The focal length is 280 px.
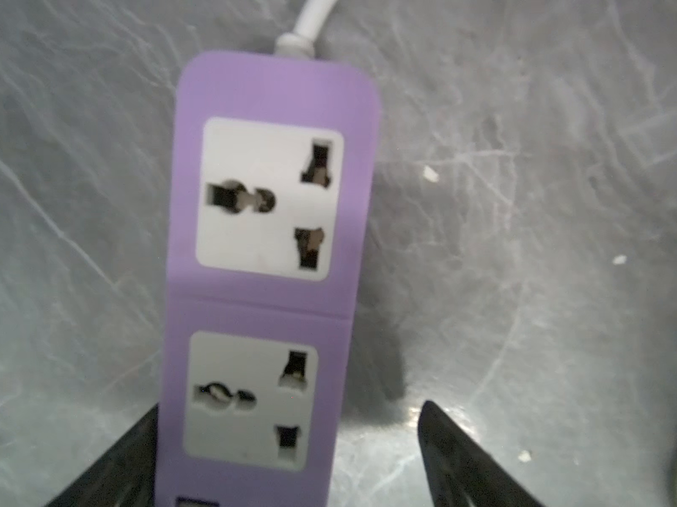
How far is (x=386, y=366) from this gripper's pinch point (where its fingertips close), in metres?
0.035

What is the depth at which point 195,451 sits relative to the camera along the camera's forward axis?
7.1 cm

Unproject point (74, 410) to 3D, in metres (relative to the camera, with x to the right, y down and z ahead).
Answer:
(-0.104, 0.058, 0.098)

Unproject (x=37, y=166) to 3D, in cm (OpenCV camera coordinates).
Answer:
(-10.9, -3.0, 8.9)

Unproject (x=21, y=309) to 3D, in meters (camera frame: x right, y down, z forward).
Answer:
(-0.121, 0.020, 0.093)

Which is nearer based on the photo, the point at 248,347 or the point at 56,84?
the point at 248,347

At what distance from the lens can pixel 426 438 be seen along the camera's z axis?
0.306 ft

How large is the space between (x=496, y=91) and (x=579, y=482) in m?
0.134

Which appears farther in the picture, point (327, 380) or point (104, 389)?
point (104, 389)

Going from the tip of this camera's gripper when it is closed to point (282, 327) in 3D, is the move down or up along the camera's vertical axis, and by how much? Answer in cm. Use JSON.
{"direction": "up", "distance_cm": 3.4}

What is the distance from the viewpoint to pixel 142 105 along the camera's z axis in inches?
3.55

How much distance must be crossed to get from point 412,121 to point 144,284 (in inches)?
4.28

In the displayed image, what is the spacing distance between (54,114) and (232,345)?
0.103 meters

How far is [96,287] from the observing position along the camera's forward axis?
0.094 m

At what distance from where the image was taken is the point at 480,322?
0.108 metres

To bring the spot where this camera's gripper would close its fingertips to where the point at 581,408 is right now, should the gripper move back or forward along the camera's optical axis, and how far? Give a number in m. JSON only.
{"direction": "forward", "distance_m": 0.020}

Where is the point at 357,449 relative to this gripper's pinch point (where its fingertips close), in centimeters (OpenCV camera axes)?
(2.0, 1.9, 1.5)

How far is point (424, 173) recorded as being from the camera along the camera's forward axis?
0.332 ft

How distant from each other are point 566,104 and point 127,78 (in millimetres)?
146

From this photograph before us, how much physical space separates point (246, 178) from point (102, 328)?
0.087 m

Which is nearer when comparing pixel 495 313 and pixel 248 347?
pixel 248 347

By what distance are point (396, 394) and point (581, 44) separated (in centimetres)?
12.4

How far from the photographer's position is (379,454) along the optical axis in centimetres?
11.0

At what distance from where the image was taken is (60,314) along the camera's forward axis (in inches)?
3.70

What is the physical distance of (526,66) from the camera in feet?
0.331
